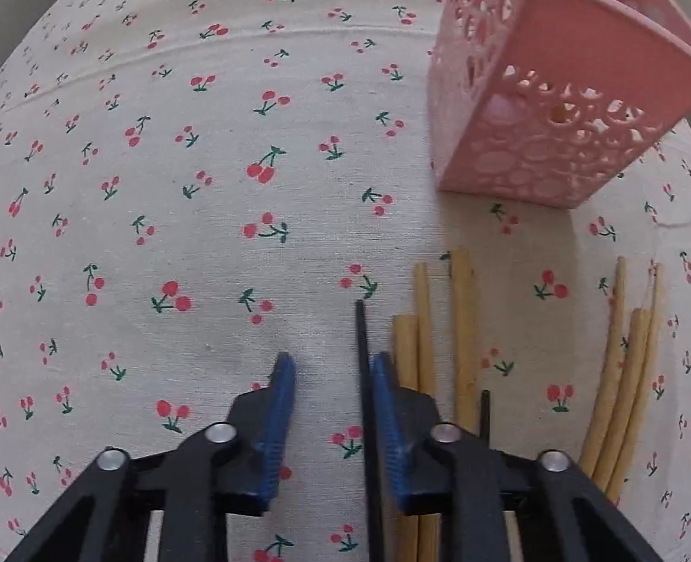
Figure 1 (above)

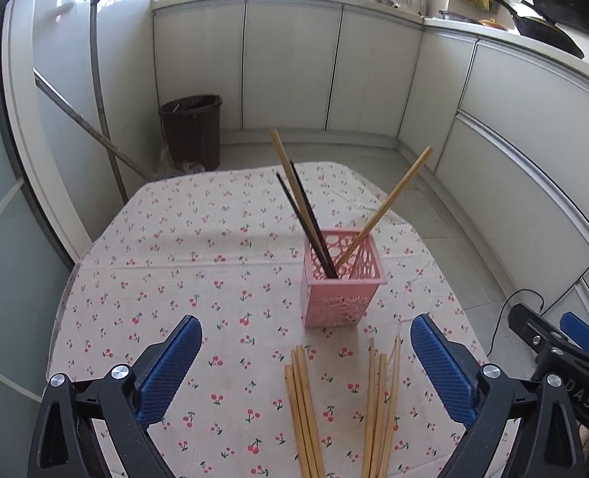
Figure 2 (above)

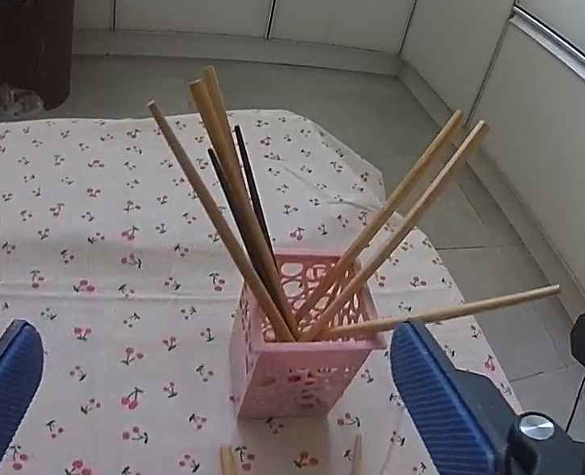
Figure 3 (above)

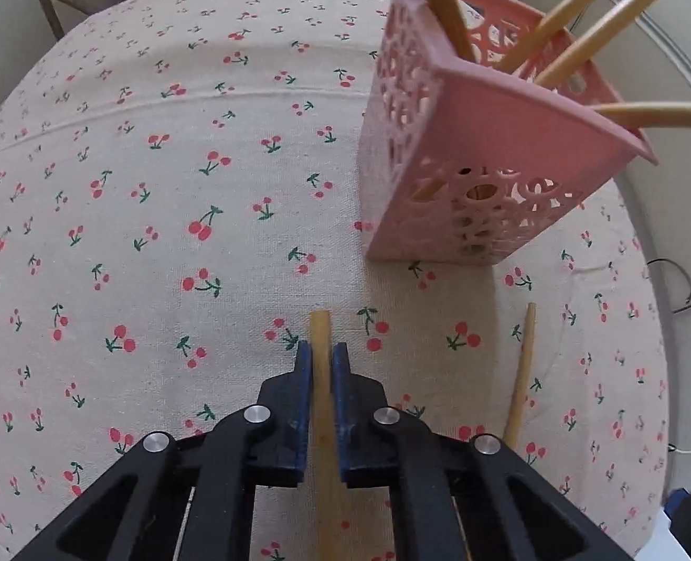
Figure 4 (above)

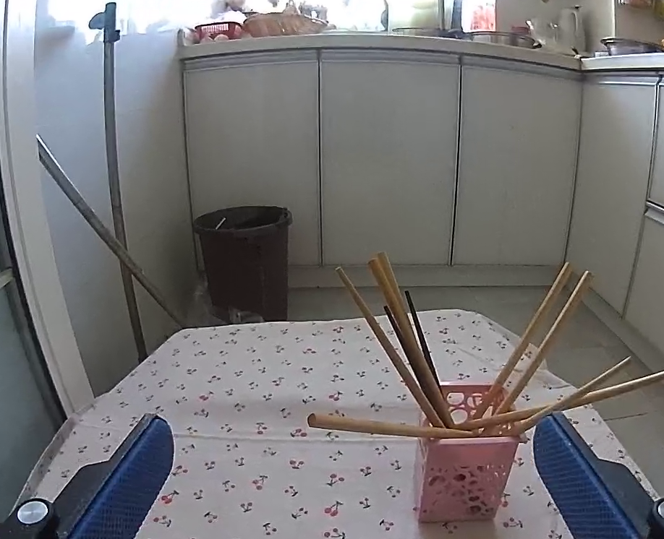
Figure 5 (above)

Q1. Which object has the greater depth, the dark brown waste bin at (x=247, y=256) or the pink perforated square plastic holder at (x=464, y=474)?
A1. the dark brown waste bin

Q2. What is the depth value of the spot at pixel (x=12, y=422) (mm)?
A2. 386 millimetres

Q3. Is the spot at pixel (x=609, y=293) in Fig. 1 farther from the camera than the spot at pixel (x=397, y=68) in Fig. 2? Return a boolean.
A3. false

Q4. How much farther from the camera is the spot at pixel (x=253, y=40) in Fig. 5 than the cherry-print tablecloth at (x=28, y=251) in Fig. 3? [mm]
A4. 746 millimetres

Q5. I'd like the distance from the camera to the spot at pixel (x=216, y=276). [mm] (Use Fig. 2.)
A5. 350 millimetres

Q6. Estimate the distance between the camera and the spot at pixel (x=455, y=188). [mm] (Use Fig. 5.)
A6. 1285 millimetres

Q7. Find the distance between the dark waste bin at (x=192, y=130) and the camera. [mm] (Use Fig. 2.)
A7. 839 millimetres

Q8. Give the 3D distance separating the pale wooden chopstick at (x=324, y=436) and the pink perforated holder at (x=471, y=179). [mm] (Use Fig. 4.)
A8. 104 millimetres

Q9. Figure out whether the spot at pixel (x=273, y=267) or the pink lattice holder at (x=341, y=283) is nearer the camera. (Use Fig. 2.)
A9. the pink lattice holder at (x=341, y=283)

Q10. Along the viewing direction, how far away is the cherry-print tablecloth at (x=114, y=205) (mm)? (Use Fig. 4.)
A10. 132 millimetres

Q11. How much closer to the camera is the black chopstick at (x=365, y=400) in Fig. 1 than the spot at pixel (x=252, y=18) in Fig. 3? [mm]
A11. 1066 millimetres

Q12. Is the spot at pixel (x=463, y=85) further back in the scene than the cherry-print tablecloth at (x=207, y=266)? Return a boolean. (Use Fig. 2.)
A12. true

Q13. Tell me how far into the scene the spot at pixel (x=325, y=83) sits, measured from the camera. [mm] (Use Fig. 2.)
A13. 1021 millimetres

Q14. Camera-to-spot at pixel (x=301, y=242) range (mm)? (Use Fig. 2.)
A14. 400 millimetres

